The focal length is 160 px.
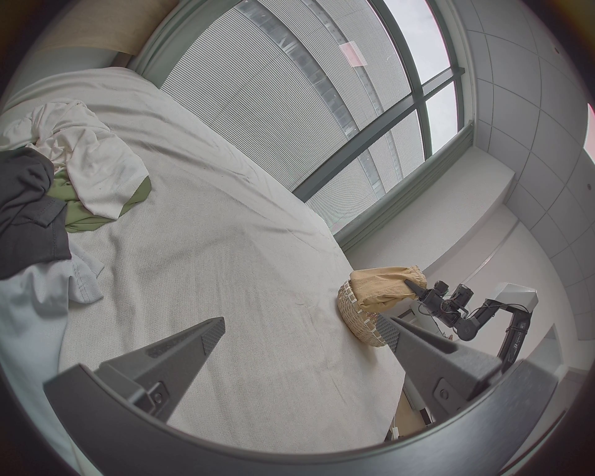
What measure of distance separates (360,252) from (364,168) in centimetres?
105.5

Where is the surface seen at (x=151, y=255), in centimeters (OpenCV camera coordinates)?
(-20.3, 2.4, 17.6)

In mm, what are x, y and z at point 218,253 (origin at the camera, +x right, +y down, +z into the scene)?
(-148, 28, 288)

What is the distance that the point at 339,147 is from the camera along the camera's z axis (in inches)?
50.44

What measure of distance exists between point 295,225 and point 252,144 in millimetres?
737

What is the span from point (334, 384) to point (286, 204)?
79.4 centimetres

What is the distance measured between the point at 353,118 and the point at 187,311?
1587 millimetres

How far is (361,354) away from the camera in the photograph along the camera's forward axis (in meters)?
0.420

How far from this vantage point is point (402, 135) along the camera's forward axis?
1265mm

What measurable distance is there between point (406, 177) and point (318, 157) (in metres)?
1.103

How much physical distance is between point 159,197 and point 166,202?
0.016 metres

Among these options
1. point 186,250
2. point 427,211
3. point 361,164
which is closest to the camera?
point 186,250

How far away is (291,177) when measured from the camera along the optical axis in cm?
133.8

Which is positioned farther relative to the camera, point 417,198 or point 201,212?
point 417,198

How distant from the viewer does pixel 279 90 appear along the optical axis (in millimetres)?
827

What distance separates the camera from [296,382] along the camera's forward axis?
0.216m

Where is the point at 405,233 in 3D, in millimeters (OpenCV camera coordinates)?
(1340, -66, 1754)

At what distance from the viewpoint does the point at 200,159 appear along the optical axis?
1.397 feet

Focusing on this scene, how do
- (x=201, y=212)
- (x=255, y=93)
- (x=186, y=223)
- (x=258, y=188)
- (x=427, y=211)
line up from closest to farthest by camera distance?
(x=186, y=223), (x=201, y=212), (x=258, y=188), (x=255, y=93), (x=427, y=211)

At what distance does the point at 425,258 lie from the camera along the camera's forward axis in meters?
1.546

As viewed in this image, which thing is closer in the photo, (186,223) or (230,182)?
(186,223)

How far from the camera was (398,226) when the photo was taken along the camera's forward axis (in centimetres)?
182.5

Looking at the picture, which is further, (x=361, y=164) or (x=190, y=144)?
(x=361, y=164)
